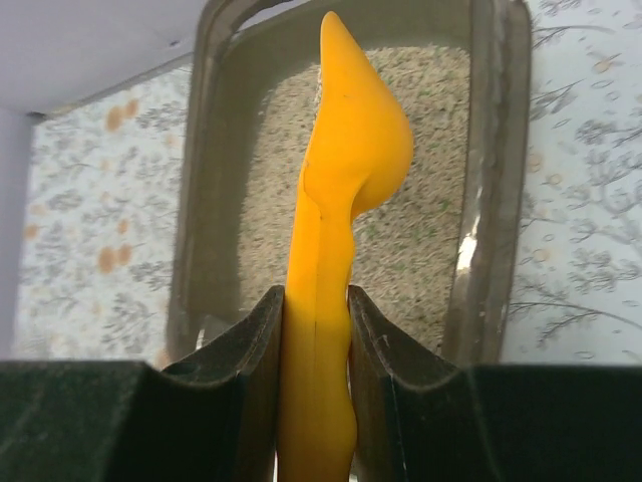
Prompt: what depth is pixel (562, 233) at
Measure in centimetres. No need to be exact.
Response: 27 cm, roughly.

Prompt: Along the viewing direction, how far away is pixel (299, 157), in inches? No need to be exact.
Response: Estimated at 14 in.

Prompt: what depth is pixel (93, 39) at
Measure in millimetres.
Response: I'd say 499 mm.

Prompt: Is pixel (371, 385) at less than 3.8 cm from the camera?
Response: no

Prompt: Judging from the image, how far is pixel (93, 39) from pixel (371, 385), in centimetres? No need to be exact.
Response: Close to 60 cm.

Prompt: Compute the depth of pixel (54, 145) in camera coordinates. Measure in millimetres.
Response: About 641 mm.

